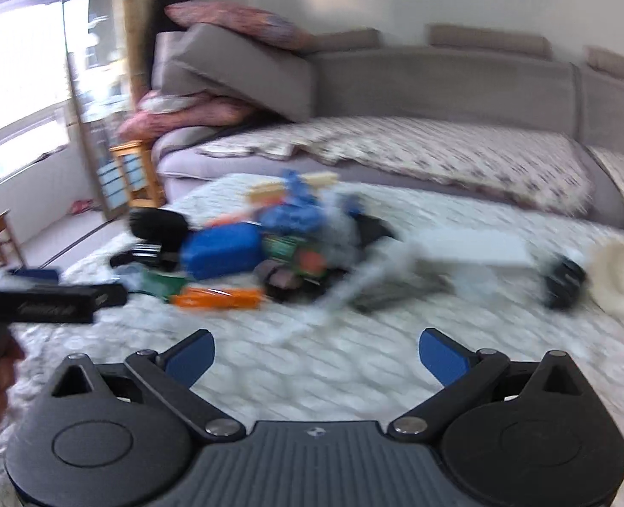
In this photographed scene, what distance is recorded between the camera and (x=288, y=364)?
18.6 cm

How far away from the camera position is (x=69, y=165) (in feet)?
6.826

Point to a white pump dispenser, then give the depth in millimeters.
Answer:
(355,286), 223 millimeters

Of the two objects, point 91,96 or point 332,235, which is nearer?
point 332,235

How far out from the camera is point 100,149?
1590 mm

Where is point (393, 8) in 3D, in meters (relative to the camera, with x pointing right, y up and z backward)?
(0.379, 1.178, -1.151)

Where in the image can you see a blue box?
[222, 251]

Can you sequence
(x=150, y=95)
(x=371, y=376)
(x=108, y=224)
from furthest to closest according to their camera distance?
(x=108, y=224)
(x=150, y=95)
(x=371, y=376)

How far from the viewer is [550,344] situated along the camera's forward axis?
159 millimetres

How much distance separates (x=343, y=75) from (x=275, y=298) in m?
1.462

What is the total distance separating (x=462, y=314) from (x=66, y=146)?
9.979 feet

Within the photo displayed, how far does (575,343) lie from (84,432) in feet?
0.824

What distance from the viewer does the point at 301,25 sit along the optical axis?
4.612 feet

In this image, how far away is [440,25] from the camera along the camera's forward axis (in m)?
1.051

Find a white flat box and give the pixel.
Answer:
(470, 247)

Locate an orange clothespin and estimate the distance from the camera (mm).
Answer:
[217, 300], 237 mm

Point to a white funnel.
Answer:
[622,281]

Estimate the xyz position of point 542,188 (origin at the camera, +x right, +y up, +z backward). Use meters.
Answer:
(0.514, 0.148, -0.562)

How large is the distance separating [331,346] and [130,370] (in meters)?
0.139

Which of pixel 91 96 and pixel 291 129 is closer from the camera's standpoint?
pixel 291 129

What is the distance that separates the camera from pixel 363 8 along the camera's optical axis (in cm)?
121.4

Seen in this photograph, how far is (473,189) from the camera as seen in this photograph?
646 mm

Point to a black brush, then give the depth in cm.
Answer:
(562, 281), 17.5 cm
